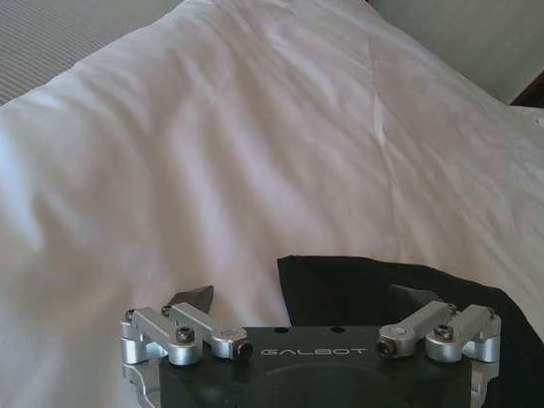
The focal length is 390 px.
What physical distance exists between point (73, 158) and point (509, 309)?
0.32 meters

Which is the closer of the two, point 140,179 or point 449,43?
point 140,179

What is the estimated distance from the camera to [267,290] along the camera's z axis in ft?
0.74

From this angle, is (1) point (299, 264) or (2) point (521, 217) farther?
(2) point (521, 217)

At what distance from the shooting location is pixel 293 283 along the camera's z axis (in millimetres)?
226

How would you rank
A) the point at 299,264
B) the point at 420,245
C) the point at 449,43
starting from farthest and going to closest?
the point at 449,43
the point at 420,245
the point at 299,264

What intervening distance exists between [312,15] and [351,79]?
257mm

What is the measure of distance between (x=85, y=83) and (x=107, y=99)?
2.4 centimetres

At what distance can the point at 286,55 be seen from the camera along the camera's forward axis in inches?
21.50

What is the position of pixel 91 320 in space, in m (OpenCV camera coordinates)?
(-0.076, 0.049, 0.165)

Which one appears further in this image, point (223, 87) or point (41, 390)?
point (223, 87)

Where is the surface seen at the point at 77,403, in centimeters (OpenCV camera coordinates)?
(-7.1, 7.3, 14.1)

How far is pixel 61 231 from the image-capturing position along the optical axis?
0.19m

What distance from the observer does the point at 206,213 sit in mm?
247

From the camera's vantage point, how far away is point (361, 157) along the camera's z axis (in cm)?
38.6

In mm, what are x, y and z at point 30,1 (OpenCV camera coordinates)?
(-397, -333, 640)

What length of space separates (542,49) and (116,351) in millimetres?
3729

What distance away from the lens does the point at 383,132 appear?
1.537 ft

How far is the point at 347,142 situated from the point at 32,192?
29.5cm

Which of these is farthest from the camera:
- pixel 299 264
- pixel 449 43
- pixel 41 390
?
pixel 449 43

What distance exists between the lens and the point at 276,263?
0.810 feet

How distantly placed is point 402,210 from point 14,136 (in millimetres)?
292

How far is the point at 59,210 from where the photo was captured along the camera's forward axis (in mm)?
194
